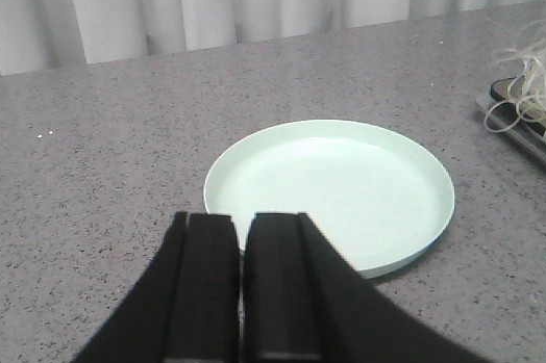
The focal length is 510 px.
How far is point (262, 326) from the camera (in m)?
0.081
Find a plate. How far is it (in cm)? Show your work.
Position in the image: (375, 191)
Edges: (211, 166), (450, 218)
Size in pixels = sqrt((450 - 211)**2 + (218 - 166)**2) = 245 px
Real size ~ 18.4 cm
Distance from the camera = focal length * real size / size in pixels = 510 * 18.4 / 245 = 38.3 cm
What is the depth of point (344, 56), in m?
0.645
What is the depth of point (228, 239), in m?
0.104
